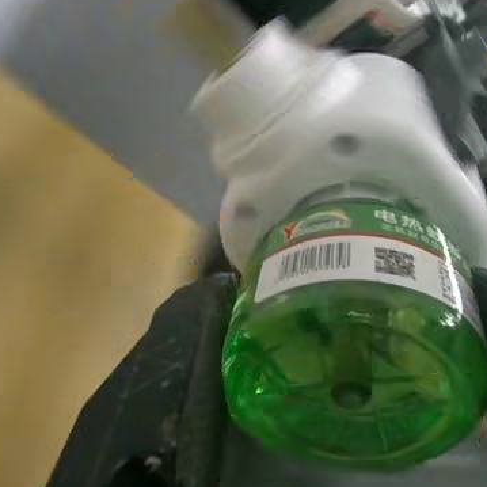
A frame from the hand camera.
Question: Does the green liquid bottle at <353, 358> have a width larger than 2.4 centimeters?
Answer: Yes.

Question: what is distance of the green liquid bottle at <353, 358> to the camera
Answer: The camera is 7.5 centimeters from the green liquid bottle at <353, 358>.

